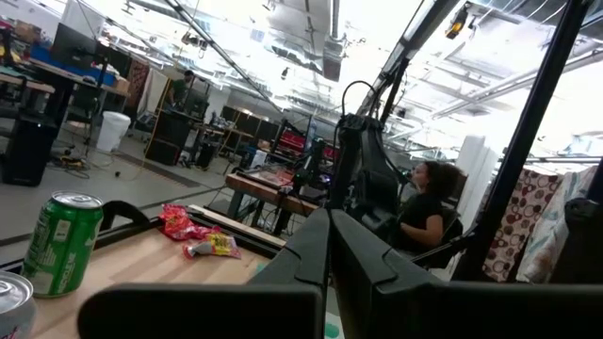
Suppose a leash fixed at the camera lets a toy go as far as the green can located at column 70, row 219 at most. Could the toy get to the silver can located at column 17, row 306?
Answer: Yes
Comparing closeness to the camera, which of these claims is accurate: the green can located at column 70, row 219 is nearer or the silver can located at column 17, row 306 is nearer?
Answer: The silver can is nearer
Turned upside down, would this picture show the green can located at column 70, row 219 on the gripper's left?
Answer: No
